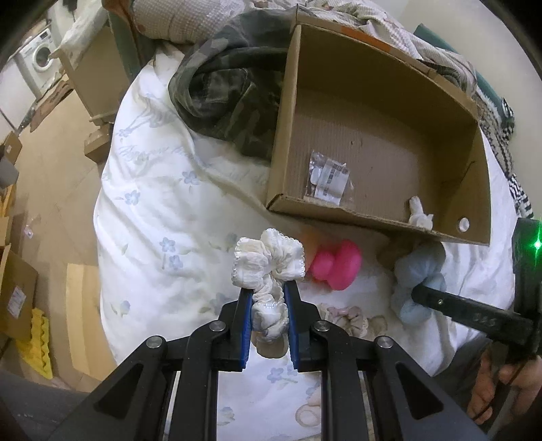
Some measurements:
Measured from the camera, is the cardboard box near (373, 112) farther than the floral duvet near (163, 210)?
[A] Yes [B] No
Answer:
[A] Yes
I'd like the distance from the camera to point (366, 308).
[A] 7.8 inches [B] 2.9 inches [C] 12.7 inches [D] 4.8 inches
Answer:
[A] 7.8 inches
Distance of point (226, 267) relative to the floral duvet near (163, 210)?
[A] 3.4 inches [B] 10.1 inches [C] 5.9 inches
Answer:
[A] 3.4 inches
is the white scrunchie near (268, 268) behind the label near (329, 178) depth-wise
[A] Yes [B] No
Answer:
[B] No
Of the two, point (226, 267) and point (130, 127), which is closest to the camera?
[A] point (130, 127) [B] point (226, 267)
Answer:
[B] point (226, 267)
